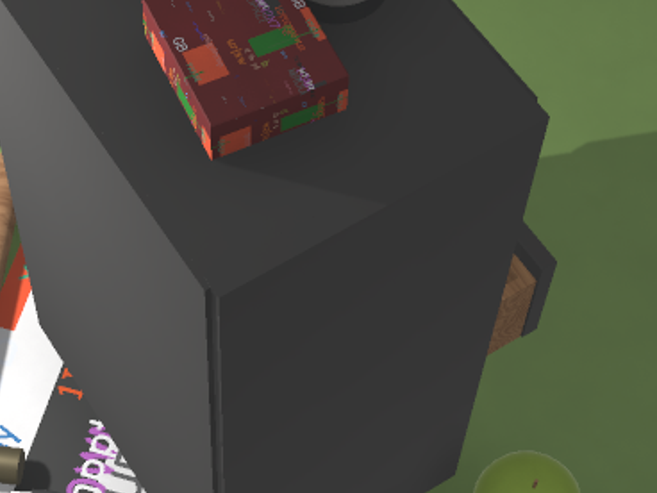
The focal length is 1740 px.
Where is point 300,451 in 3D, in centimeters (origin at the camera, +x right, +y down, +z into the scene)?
(-1.7, 12.3, 104.8)

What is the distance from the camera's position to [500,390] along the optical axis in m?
1.311

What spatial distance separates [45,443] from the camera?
1.272 m

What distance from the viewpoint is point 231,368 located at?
2.928ft

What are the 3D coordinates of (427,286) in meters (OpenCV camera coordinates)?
(0.054, 0.022, 0.961)

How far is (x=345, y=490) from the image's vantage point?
45.51 inches

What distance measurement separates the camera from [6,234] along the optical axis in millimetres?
1336

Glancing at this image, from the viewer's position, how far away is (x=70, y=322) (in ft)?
3.911

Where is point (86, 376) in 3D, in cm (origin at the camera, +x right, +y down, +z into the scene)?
(-17.4, 9.3, 124.1)

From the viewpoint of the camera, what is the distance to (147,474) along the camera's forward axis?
1213 mm

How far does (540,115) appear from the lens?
880 mm

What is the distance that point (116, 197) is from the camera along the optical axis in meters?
0.888
